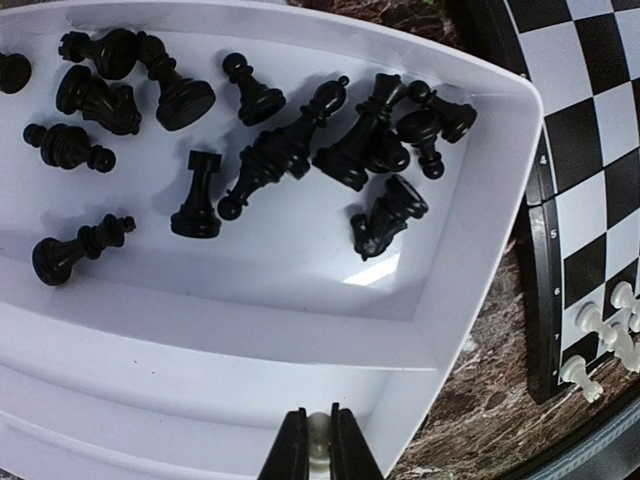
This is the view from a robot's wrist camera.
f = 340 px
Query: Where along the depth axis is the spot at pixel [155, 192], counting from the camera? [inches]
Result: 4.5 in from the camera.
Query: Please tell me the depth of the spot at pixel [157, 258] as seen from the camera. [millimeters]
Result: About 123 mm.
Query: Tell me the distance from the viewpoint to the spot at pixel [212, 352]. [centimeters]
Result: Its depth is about 10.5 cm.
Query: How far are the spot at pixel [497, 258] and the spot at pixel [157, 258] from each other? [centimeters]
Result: Roughly 12.0 cm in a straight line.
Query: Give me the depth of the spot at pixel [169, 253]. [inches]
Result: Somewhere near 4.8 in.
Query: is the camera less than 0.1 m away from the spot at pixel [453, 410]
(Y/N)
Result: N
